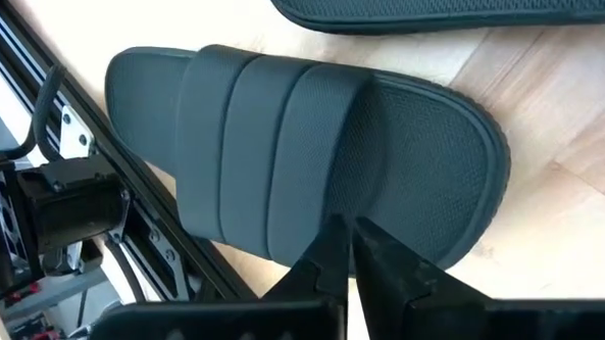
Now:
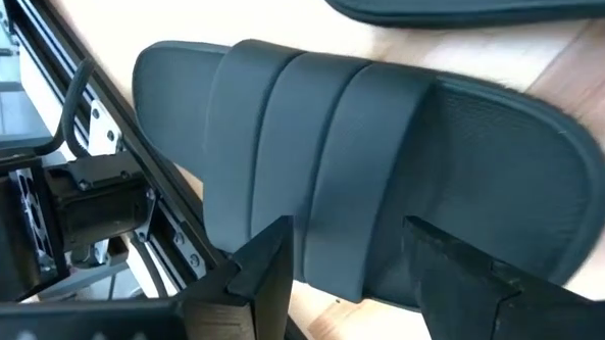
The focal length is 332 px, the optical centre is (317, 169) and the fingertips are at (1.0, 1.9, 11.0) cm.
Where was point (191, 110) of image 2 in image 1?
[162, 110]
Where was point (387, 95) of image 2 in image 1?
[331, 89]
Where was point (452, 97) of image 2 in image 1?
[389, 91]
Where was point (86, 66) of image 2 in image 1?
[56, 75]
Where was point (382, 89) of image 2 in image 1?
[325, 86]
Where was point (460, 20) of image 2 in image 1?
[393, 28]
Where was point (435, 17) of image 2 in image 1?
[371, 25]
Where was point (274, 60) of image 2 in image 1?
[235, 63]
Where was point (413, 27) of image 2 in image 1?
[355, 33]
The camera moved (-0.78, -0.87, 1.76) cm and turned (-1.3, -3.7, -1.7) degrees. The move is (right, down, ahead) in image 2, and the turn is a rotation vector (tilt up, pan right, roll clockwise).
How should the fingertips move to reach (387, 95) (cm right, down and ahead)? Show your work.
Match in image 1: (331, 89)
Lens distortion: small
With the camera's turn undone = (331, 89) rotated by (1.3, 3.7, 1.7) degrees = (355, 81)
Shift in x = 355 - 387 = -32 px
Pixels from centre = 355 - 317 = 38 px
Depth = (focal length × move right - pixels from centre × move ahead) / shift = (332 × (-0.78) - 38 × 1.76) / (-32) = (-258.96 - 66.88) / (-32) = -325.84 / (-32) = 10.2 cm
Right of the camera = (x - centre x) × depth / focal length = (387 - 317) × 10.2 / 332 = 2.2 cm
Down from the camera = (y - centre y) × depth / focal length = (95 - 169) × 10.2 / 332 = -2.3 cm
Offset = (right, down, depth) - fingertips = (2.2, -2.3, 10.2) - (1.0, 1.9, 11.0) = (1.2, -4.2, -0.8) cm
Between the fingers? no
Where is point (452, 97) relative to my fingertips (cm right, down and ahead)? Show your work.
Match in image 1: (389, 91)
Lens distortion: small
With the camera's turn undone = (389, 91) rotated by (1.3, 3.7, 1.7) degrees = (415, 84)
Shift in x = 415 - 452 = -37 px
Pixels from centre = 415 - 317 = 98 px
Depth = (focal length × move right - pixels from centre × move ahead) / shift = (332 × (-0.78) - 98 × 1.76) / (-37) = (-258.96 - 172.48) / (-37) = -431.44 / (-37) = 11.7 cm
Right of the camera = (x - centre x) × depth / focal length = (452 - 317) × 11.7 / 332 = 4.8 cm
Down from the camera = (y - centre y) × depth / focal length = (97 - 169) × 11.7 / 332 = -2.5 cm
Offset = (right, down, depth) - fingertips = (4.8, -2.5, 11.7) - (1.0, 1.9, 11.0) = (3.8, -4.4, 0.7) cm
Between the fingers? no
